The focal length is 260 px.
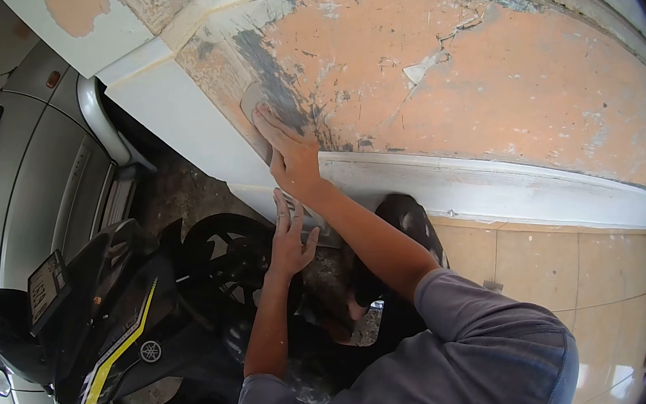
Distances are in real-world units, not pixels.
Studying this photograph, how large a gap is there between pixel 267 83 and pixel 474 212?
0.58 m

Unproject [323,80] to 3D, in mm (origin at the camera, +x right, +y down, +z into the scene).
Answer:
(3, -151, 296)

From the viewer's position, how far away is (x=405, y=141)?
39.1 cm

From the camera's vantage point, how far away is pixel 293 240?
47.9 cm

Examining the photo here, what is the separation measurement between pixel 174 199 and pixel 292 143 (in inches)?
48.98

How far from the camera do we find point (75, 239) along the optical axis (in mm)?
625

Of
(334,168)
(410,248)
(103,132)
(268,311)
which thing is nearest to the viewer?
(410,248)

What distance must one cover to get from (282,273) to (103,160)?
973 millimetres

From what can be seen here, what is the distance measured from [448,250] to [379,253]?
42.3 centimetres

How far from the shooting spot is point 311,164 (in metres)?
0.35

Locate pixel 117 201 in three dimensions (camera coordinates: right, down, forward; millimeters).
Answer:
(-929, -2, 901)

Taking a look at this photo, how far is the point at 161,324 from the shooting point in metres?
0.35

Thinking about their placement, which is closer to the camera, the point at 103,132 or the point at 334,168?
the point at 334,168

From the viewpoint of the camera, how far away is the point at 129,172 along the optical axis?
94.6 centimetres

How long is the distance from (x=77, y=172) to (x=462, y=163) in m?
1.22

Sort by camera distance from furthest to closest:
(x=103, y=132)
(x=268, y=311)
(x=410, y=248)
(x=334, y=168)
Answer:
(x=103, y=132)
(x=334, y=168)
(x=268, y=311)
(x=410, y=248)

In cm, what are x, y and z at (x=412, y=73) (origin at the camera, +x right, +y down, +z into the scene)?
(10.7, -14.6, 25.8)

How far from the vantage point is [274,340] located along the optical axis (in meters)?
0.42

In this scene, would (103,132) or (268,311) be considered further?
(103,132)

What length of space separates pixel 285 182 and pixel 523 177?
0.46 metres

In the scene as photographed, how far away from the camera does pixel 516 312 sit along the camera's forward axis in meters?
0.18

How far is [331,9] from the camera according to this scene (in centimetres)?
19.5
